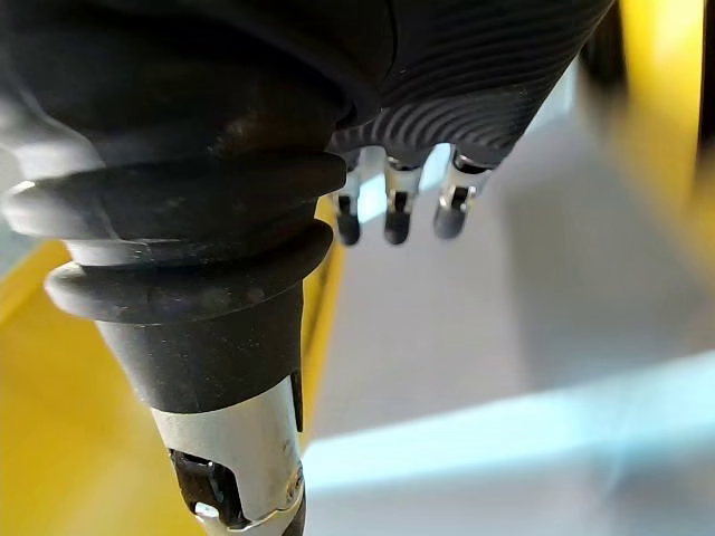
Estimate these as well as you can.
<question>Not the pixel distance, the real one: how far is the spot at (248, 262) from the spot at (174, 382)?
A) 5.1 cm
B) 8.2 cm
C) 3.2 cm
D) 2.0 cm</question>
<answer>C)</answer>
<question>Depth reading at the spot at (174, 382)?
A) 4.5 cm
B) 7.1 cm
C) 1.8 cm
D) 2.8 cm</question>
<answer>B)</answer>
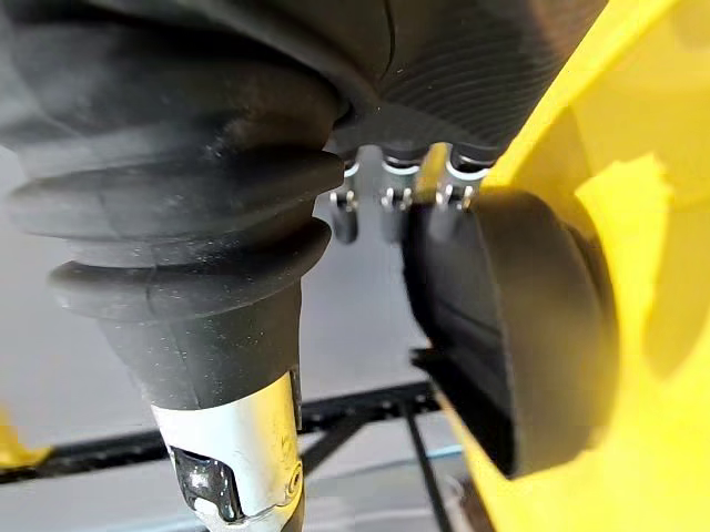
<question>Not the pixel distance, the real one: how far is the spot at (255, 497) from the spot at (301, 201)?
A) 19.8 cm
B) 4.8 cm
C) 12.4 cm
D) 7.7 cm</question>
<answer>D)</answer>
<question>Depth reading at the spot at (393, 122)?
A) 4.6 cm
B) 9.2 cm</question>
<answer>B)</answer>
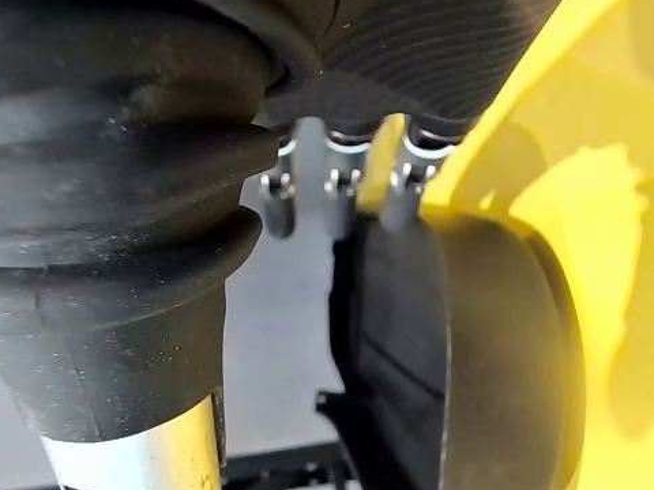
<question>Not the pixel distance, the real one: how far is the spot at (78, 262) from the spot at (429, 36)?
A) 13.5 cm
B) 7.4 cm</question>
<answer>B)</answer>
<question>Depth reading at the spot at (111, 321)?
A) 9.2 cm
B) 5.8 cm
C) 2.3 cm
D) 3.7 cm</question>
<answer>B)</answer>
